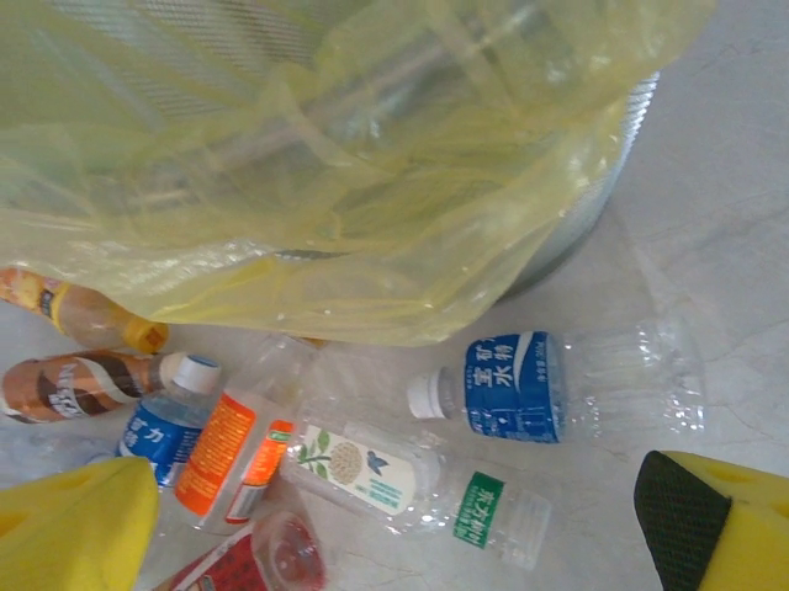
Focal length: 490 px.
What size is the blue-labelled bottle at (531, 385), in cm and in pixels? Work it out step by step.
Physical size ≈ 17.6 cm
Endpoints: (408, 394), (702, 374)
Size in the image = √((702 − 408)² + (394 − 374)²) = 295 px
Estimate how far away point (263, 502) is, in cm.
36.6
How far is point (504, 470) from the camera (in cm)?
31.3
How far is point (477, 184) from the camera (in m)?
0.106
